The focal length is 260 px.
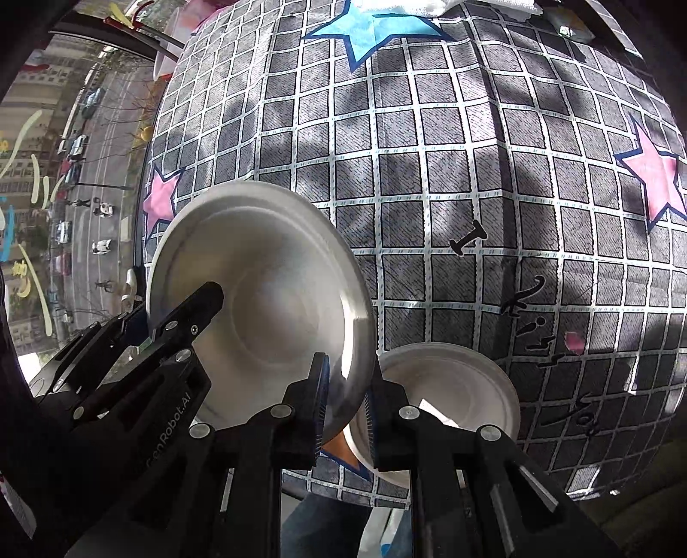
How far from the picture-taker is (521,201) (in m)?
0.15

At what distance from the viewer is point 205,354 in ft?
0.49

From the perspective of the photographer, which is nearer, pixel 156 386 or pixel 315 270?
pixel 156 386

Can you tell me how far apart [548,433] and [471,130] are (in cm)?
25.9

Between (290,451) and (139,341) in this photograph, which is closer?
(290,451)

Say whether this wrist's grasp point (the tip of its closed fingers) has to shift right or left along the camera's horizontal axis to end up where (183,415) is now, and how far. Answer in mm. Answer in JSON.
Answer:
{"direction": "left", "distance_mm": 59}

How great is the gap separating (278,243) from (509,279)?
6.11 inches

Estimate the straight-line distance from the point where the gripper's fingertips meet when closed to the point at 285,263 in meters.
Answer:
0.06

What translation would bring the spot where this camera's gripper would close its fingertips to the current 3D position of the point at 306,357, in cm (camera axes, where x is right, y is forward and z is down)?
(-2.3, 1.4, 0.0)

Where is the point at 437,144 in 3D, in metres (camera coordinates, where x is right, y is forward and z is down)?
(0.069, 0.168, -0.110)

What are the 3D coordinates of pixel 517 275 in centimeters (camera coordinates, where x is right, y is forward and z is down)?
(12.2, 16.0, -1.1)

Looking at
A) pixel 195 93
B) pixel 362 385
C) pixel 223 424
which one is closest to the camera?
pixel 362 385

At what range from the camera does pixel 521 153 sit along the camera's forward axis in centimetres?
14.6

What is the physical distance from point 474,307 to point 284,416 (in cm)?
15.0

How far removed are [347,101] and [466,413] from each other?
0.28 m

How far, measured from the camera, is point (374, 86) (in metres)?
0.18

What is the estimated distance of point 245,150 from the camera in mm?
226

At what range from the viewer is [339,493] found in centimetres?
22.9

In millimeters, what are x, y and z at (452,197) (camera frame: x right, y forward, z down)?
(76, 170, -67)

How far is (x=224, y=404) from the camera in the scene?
139 mm

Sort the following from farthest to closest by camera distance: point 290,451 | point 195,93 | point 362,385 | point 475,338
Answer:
point 195,93 > point 475,338 > point 362,385 > point 290,451

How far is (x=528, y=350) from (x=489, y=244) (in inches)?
3.37

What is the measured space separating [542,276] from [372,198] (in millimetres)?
142

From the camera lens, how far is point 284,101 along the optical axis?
8.16 inches

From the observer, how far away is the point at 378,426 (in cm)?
7.4

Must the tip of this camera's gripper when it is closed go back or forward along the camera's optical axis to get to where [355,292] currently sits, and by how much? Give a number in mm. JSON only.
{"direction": "back", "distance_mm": 37}

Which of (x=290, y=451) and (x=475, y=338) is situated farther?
(x=475, y=338)
